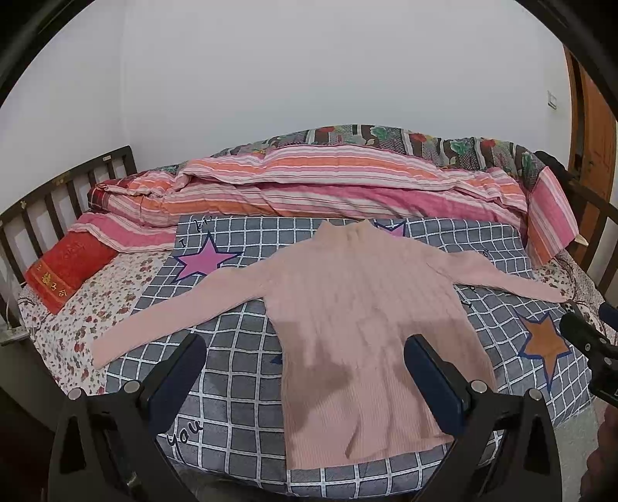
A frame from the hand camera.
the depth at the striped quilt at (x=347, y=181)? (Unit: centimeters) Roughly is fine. That's 56 centimeters.
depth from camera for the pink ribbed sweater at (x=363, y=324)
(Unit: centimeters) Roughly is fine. 36 centimeters, roughly.
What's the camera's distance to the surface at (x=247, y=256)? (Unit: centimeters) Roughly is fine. It's roughly 56 centimeters from the lens.
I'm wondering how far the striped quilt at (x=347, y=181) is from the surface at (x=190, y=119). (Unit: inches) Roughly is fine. About 30 inches, straight-line.
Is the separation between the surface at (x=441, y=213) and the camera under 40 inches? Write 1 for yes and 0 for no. 1
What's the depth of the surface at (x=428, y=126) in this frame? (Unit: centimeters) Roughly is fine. Maybe 63 centimeters.
